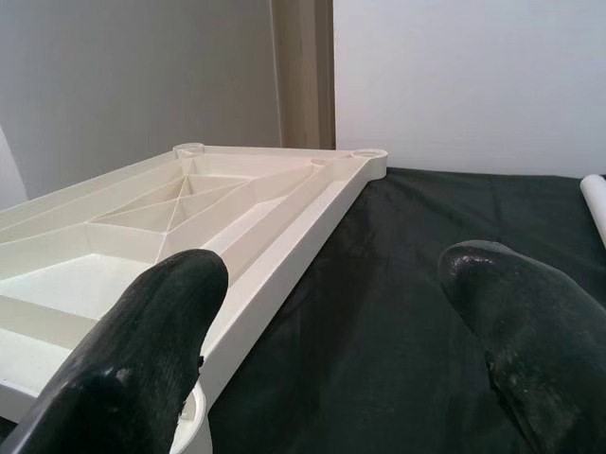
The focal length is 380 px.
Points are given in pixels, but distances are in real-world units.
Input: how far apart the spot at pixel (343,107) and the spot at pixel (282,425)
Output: 20.8 in
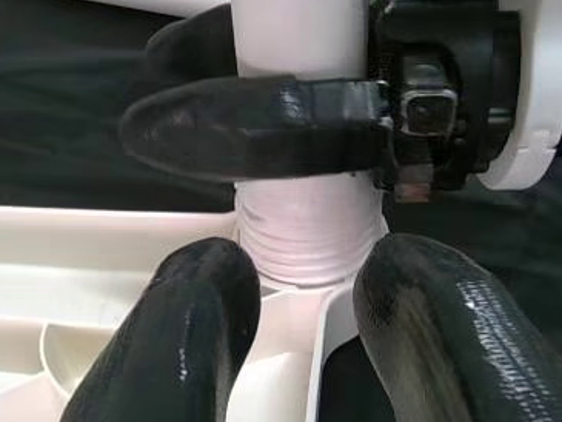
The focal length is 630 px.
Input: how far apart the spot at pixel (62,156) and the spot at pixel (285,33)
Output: 8.0 in
